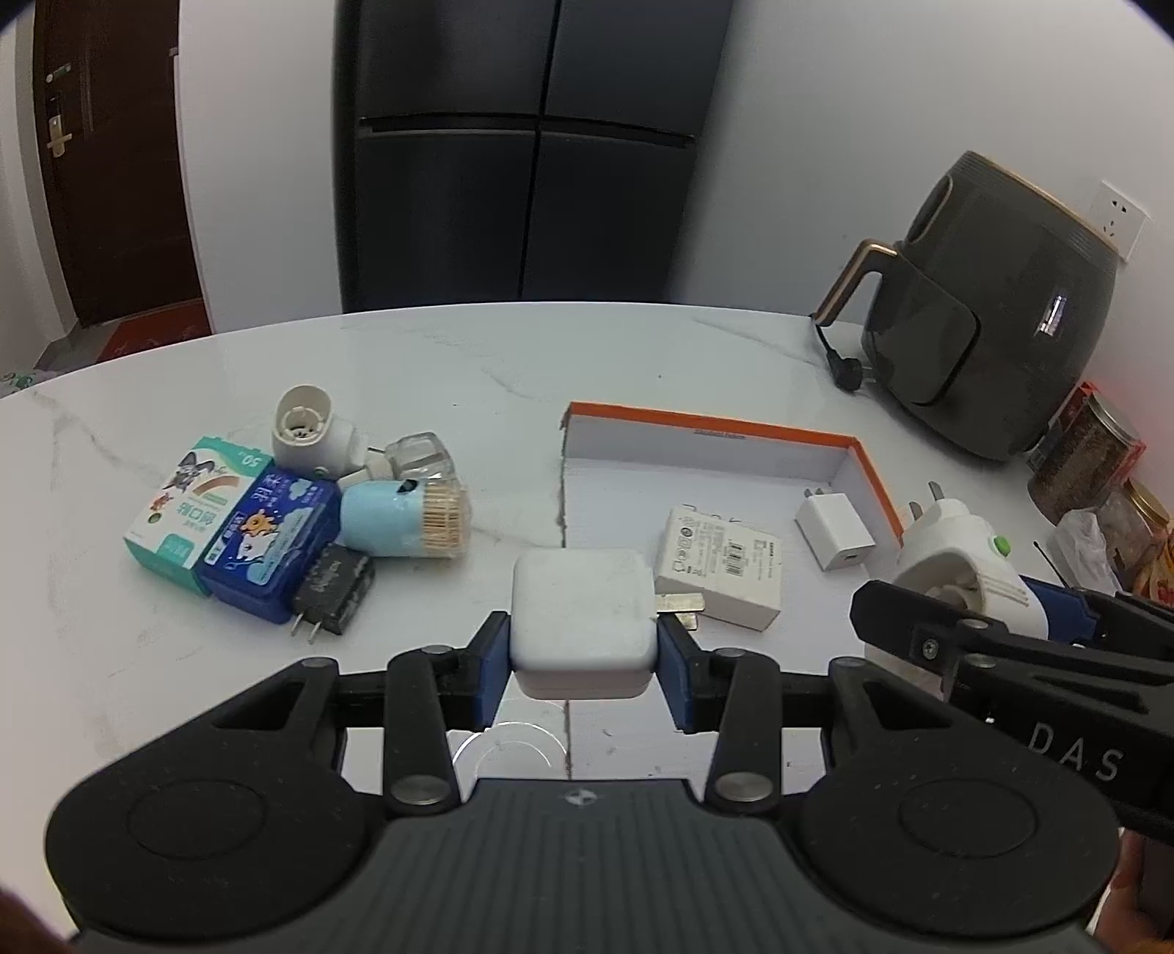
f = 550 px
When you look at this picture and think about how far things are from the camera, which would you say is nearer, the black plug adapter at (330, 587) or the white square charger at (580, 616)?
white square charger

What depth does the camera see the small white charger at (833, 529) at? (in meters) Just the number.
0.346

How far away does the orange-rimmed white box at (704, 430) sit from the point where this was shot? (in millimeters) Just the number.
377

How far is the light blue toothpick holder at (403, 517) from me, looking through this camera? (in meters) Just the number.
0.285

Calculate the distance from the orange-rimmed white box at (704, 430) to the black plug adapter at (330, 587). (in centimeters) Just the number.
26.3

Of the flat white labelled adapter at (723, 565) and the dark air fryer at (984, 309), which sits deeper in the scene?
dark air fryer

